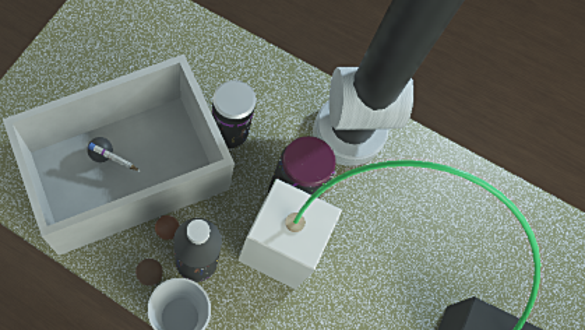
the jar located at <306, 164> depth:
88cm
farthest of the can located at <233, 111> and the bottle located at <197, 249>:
the can
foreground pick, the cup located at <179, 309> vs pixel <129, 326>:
the cup located at <179, 309>
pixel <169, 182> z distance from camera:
87cm
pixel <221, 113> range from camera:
92cm
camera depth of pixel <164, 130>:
102cm
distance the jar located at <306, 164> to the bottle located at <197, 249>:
20cm
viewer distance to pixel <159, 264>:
91cm
